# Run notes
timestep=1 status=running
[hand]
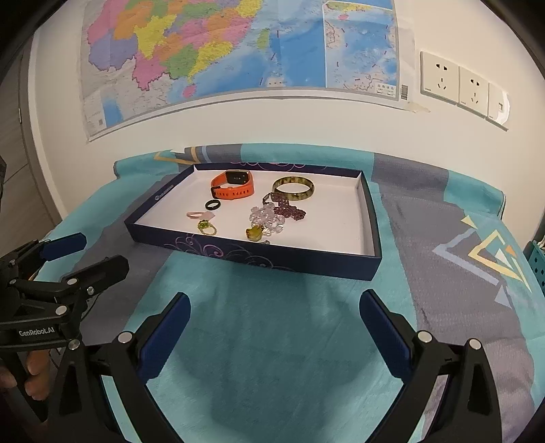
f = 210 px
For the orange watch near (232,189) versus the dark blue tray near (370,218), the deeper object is the orange watch.
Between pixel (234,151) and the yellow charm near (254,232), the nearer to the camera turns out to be the yellow charm near (254,232).
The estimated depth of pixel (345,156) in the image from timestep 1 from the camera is 342 millimetres.
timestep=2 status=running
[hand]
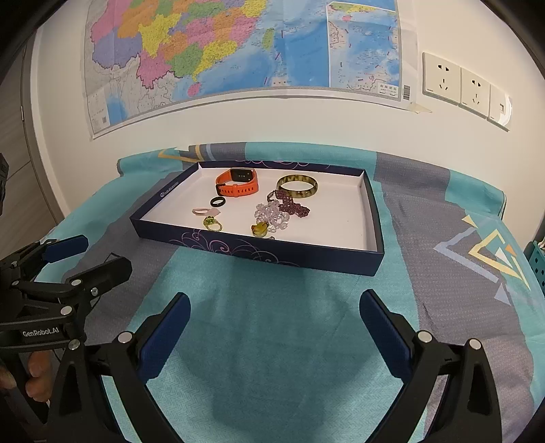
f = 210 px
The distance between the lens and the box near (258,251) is 196 millimetres.
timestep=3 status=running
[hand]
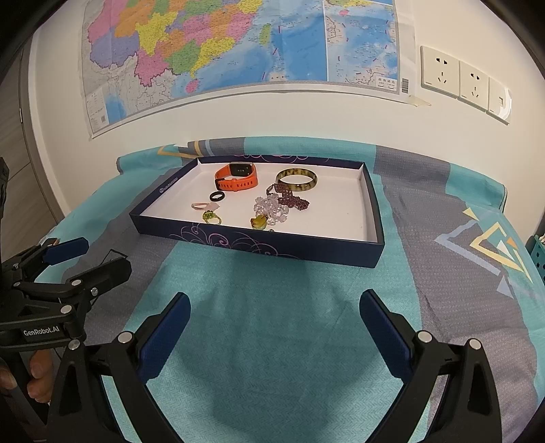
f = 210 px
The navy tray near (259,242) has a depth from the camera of 193 millimetres.
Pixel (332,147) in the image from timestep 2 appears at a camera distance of 355 millimetres.
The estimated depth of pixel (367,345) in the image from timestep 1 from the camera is 130 millimetres.
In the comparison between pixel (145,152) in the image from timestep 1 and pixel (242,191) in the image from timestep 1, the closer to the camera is pixel (242,191) in the image from timestep 1.
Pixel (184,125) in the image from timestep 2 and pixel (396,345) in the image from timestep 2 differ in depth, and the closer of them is pixel (396,345) in the image from timestep 2.
